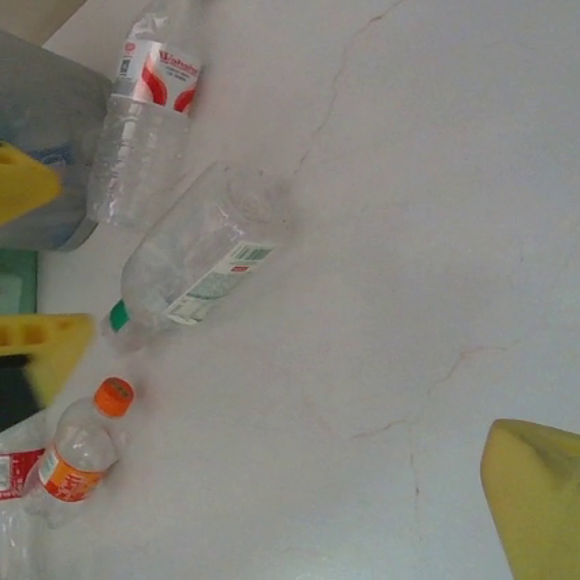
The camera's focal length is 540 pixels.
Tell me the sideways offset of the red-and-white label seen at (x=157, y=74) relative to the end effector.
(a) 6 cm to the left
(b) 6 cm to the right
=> a
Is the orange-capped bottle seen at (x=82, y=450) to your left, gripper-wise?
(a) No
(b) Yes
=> b
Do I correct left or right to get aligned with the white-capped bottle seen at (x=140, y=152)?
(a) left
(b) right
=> a
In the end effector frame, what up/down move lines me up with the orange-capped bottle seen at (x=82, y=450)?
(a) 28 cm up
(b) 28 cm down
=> b
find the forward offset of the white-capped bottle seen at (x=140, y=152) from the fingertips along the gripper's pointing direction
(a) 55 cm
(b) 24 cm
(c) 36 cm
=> c
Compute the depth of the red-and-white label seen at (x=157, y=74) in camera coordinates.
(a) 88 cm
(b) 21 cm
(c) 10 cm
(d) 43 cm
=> d
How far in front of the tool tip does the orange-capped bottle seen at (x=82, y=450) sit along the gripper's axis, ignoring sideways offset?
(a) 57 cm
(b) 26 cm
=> b
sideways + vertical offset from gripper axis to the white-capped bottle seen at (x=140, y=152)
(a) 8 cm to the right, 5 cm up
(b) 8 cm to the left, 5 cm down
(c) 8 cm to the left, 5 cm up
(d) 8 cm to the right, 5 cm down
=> b
